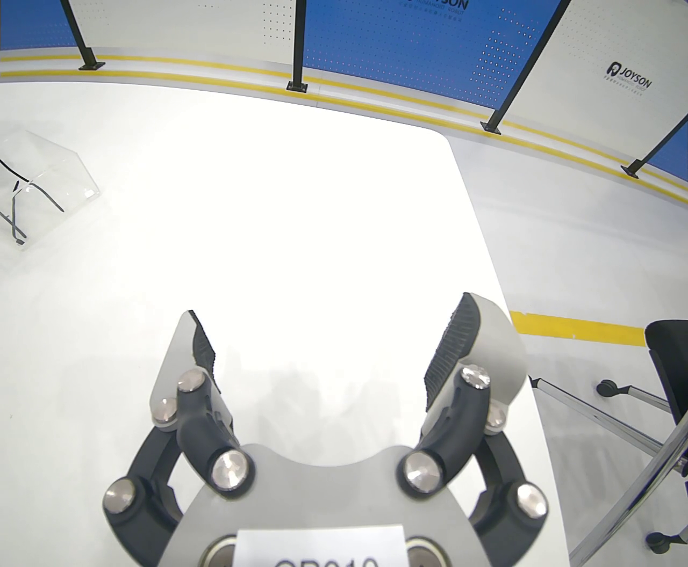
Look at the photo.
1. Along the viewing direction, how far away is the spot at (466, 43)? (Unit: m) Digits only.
1.521
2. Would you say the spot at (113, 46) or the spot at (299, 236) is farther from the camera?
spot at (113, 46)
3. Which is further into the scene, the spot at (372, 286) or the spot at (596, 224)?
spot at (596, 224)
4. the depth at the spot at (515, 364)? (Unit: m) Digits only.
0.078
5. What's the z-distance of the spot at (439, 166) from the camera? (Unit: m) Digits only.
0.363
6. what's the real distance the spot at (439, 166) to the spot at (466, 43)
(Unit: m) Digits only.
1.890
